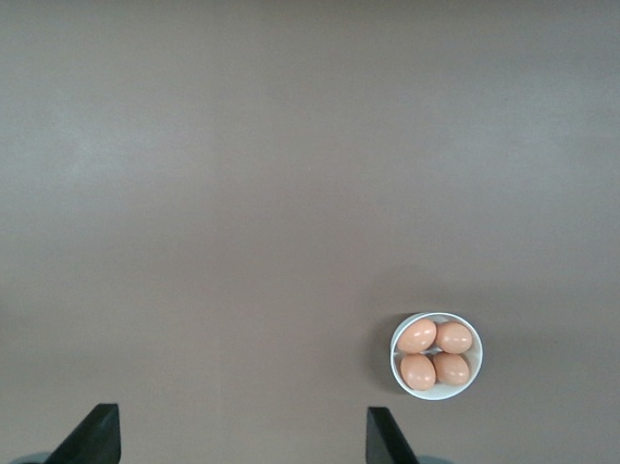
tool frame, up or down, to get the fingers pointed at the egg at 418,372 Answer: down
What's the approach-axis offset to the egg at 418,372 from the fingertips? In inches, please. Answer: 14.4
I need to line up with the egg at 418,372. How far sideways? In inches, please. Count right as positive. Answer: 7.9
